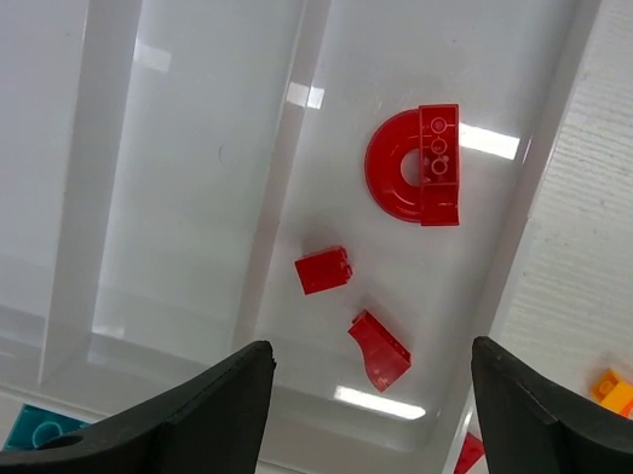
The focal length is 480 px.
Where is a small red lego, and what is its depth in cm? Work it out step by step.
Location: (322, 271)
Edges: (299, 279), (347, 263)
Apparent span = √((347 − 299)² + (279 − 263)²) = 51 px
Physical span ≈ 2.3 cm
Depth = focal length × physical span / apparent span = 480 × 2.3 / 51 = 21.6 cm
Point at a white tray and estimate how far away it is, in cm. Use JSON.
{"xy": [253, 99], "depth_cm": 20.9}
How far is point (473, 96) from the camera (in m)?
0.20
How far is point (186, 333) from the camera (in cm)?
23.5
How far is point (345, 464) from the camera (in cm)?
22.0
